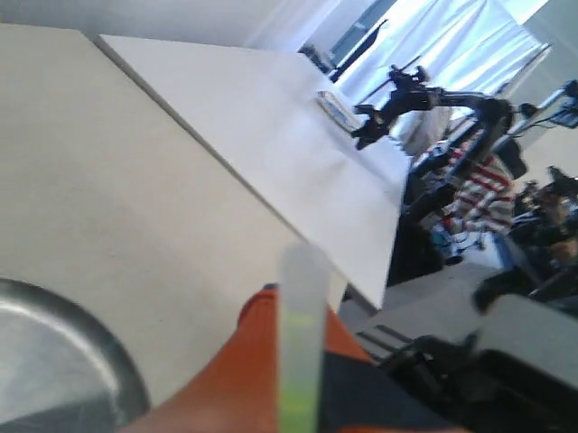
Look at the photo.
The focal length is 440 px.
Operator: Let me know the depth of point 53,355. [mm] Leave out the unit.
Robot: 386
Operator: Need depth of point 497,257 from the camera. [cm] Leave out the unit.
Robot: 157
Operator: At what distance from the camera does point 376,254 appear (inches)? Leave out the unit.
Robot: 40
